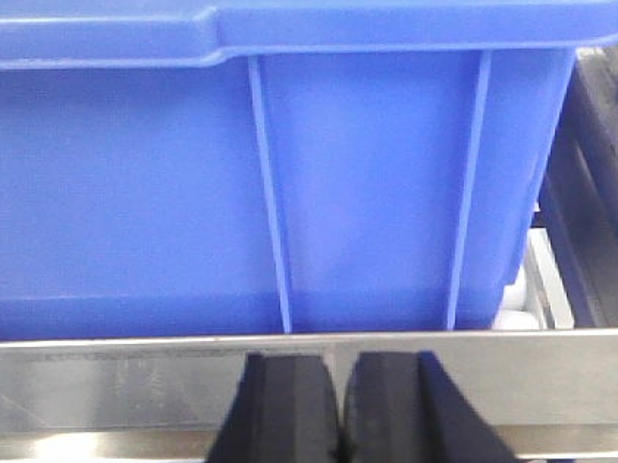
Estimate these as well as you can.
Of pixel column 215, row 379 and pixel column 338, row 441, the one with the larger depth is pixel column 215, row 379.
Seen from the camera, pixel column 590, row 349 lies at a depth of 292 millimeters.
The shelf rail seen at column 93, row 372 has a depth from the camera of 308 millimeters.
